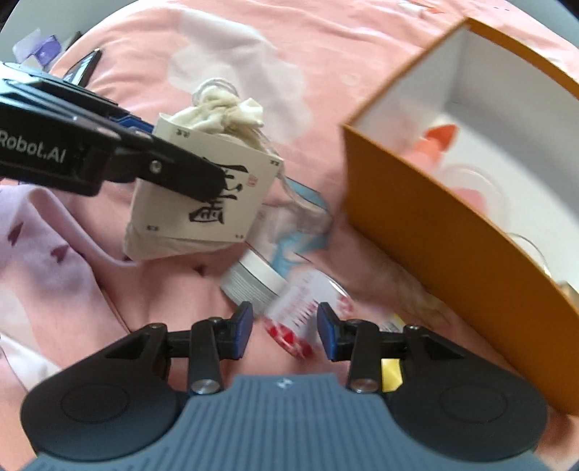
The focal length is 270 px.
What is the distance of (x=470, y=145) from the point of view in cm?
21.3

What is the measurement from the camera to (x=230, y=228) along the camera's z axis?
0.147 metres

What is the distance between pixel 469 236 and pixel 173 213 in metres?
0.139

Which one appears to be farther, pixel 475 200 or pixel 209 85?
pixel 475 200

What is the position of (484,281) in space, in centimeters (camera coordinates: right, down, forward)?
(10.7, 2.0, 11.7)

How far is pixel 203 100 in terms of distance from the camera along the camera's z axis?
115mm

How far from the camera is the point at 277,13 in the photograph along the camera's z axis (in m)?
0.197

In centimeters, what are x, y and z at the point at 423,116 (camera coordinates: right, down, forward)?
(12.0, -11.3, 19.7)

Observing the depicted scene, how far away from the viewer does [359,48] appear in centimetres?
20.4

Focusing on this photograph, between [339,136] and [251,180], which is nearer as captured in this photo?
[251,180]

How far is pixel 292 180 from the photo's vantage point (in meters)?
0.197

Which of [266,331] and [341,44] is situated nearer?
[266,331]

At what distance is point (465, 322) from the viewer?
0.169 m

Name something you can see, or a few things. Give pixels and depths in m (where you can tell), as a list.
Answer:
- pink bedspread (108, 290)
- white jar (253, 282): 0.184 m

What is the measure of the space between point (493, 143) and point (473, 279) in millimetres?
187

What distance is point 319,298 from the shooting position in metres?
0.179

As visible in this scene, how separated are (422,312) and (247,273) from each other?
0.438 ft

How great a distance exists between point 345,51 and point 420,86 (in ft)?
0.302
